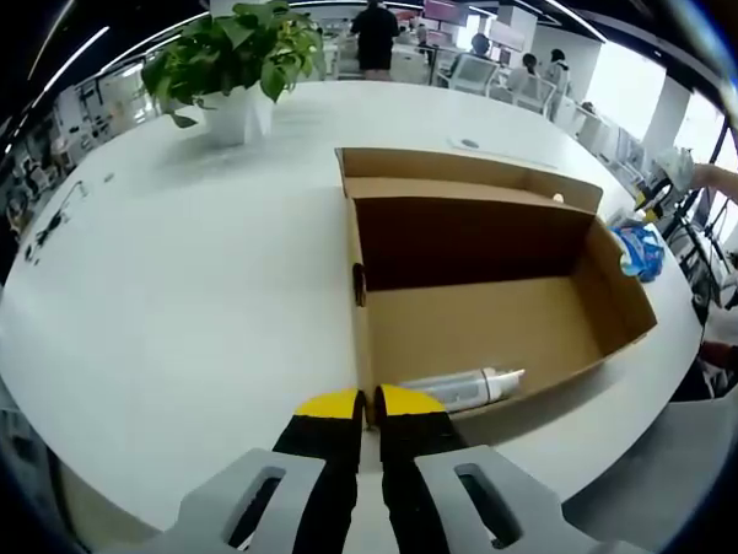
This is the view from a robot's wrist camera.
Of the white pump bottle at (466, 387) and the surface at (168, 214), the one farther from the camera is the surface at (168, 214).
Checking the brown shoe box at (496, 318) against the surface at (382, 152), the farther from the camera turns out to be the surface at (382, 152).
From the camera's viewpoint, the closer of the surface at (399, 86) and the surface at (516, 89) is the surface at (399, 86).
The vector from the white pump bottle at (466, 387) to the brown shoe box at (496, 318) has a length of 3.7 inches.
The distance from the surface at (168, 214) to the surface at (531, 257) is 19.6 inches.
Taking depth into account, the surface at (308, 236) and the surface at (382, 152) are 5.7 inches apart.
